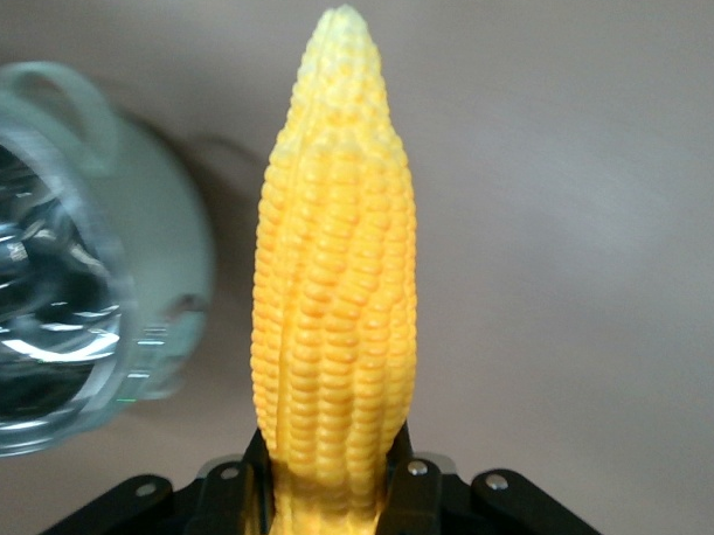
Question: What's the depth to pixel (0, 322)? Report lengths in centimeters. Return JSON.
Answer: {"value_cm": 35.4}

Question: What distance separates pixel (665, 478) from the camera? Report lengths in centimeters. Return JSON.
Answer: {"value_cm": 40.7}

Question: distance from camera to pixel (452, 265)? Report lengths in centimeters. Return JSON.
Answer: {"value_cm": 37.4}

